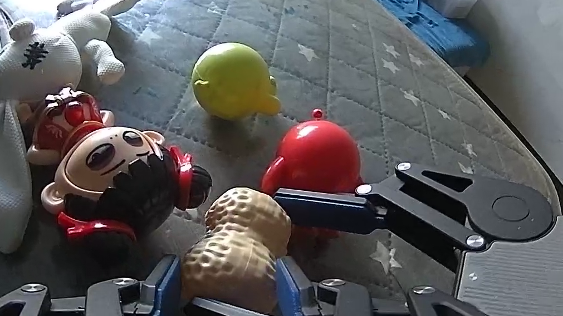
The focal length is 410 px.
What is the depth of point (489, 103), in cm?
169.0
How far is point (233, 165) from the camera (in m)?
0.252
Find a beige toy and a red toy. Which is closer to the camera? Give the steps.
Beige toy: pixel (231, 267), depth ≈ 15.6 cm
Red toy: pixel (317, 157), depth ≈ 21.4 cm
Comparison: 15.6 < 21.4
Answer: beige toy
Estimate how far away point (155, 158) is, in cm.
17.3
